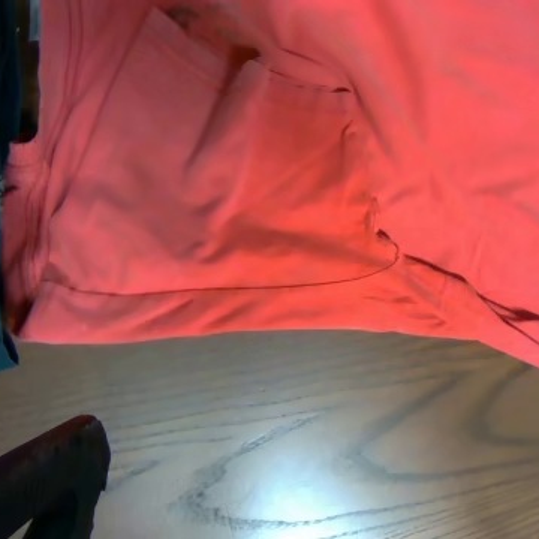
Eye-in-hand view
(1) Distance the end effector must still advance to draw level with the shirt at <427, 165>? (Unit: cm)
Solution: 28.8 cm
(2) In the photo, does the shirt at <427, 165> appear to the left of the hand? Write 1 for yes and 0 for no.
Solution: 0
